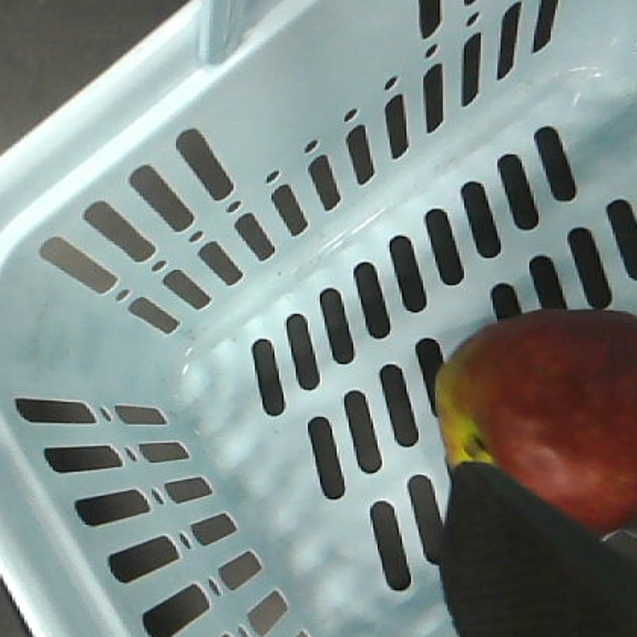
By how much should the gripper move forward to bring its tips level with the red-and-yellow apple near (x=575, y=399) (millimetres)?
About 102 mm.
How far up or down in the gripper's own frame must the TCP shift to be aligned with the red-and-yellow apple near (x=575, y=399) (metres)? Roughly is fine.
Down 0.03 m.
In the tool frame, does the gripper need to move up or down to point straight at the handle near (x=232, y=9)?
Up.
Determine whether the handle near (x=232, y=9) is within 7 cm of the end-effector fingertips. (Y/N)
N.
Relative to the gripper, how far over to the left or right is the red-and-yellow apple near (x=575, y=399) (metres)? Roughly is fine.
Right 0.11 m.
